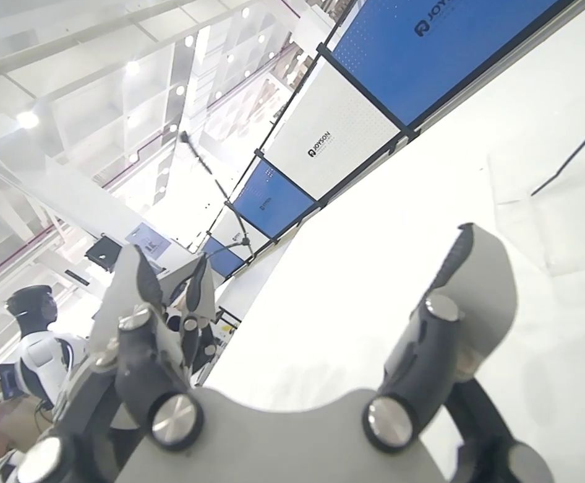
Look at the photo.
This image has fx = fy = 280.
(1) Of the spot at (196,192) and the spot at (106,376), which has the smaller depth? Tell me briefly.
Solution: The spot at (106,376) is closer to the camera.
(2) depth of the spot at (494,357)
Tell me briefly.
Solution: It's 6.2 inches away.
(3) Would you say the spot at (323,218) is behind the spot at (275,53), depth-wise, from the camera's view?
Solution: no
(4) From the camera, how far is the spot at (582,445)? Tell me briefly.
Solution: It's roughly 4.2 inches from the lens.
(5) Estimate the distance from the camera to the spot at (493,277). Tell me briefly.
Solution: Approximately 3.1 inches.
